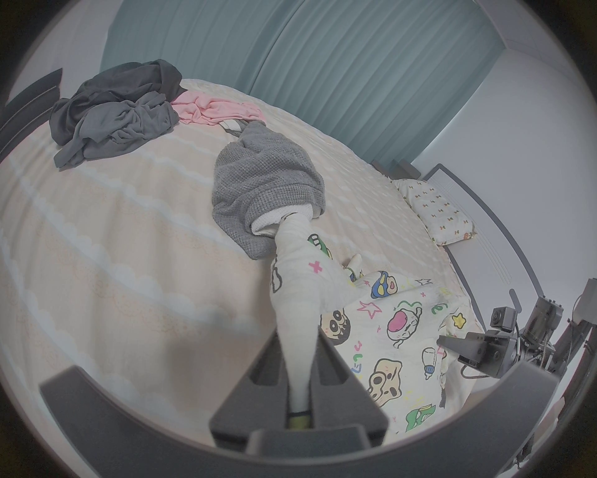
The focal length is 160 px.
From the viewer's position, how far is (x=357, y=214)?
0.357 meters

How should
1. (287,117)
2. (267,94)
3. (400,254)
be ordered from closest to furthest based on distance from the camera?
(400,254)
(287,117)
(267,94)

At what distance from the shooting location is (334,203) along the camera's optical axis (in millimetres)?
328

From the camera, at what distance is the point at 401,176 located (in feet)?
4.535

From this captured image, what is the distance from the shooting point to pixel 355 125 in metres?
1.199

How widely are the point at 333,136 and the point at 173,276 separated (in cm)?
156.9

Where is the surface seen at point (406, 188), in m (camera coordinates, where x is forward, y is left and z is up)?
(1.058, -0.832, 0.389)

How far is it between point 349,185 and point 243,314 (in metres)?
0.480

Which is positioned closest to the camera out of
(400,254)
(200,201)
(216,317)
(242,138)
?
(216,317)

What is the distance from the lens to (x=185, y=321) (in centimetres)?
9.6

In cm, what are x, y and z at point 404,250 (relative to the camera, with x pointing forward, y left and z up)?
(39.9, -29.9, -3.1)

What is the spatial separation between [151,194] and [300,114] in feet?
4.579

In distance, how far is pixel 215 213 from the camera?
0.166 meters

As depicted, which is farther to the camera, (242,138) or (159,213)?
(242,138)

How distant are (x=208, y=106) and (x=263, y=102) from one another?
75.9cm

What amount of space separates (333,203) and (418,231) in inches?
24.05

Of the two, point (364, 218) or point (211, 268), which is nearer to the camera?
point (211, 268)

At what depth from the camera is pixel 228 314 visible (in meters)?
0.117

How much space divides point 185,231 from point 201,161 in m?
0.139

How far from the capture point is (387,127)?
3.890 feet

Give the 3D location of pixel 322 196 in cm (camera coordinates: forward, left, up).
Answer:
(21.5, -3.5, 5.8)

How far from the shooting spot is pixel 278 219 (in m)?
0.154

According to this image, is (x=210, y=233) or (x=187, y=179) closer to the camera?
(x=210, y=233)
